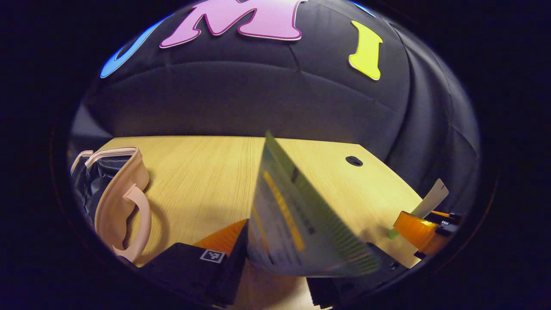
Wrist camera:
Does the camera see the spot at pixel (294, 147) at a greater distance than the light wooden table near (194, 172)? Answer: Yes.
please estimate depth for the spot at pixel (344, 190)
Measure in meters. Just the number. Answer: 0.249
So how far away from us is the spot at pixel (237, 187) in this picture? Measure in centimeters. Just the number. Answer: 22.7
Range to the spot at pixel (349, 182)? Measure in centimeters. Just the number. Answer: 27.5
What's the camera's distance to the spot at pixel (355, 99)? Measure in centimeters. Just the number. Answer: 34.8
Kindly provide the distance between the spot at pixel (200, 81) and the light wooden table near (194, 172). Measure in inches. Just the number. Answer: 10.0
